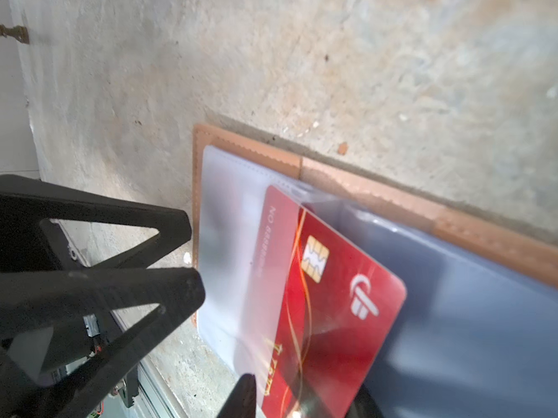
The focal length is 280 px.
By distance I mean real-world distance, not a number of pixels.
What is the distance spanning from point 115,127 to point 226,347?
16.4 cm

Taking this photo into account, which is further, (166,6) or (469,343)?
(166,6)

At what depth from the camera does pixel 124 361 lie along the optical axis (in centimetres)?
9.6

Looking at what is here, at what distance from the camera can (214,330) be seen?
14.8 cm

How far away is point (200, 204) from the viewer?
0.482 feet

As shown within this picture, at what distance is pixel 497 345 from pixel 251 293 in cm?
8.4

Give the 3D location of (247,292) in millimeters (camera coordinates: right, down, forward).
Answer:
(-13, 34, 119)

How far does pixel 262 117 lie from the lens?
0.107 m

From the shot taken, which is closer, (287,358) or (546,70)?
(546,70)

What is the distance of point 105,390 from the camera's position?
94 millimetres

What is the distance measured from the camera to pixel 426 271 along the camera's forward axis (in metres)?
0.070

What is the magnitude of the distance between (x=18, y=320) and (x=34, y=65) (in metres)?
0.391

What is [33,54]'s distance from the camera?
34.3 cm

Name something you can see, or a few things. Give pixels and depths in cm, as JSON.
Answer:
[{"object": "red credit card", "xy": [341, 306], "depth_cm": 7.9}, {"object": "tan-pink card holder", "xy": [515, 236], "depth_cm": 5.8}]

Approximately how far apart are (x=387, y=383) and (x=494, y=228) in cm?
5.2

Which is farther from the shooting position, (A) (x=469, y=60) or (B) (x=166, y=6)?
(B) (x=166, y=6)

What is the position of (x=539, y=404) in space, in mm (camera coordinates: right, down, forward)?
(57, 40, 56)

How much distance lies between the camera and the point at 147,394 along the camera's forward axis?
263 mm
